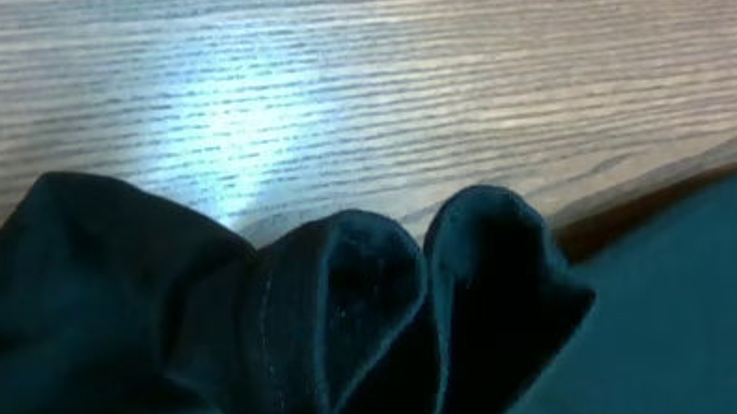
depth from camera for point (556, 23)
Answer in inches. Leave out the unit.
Answer:
11.7
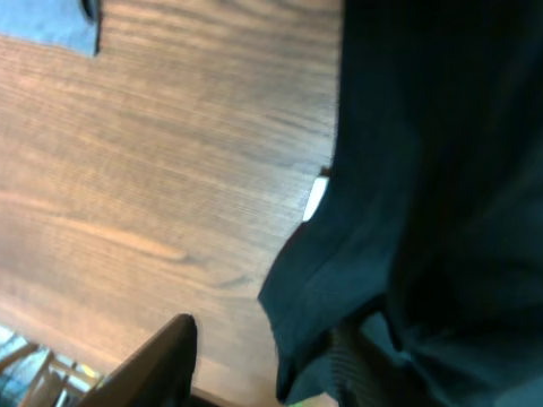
depth from camera for point (380, 25)
Answer in inches. Leave out the unit.
Answer:
4.8
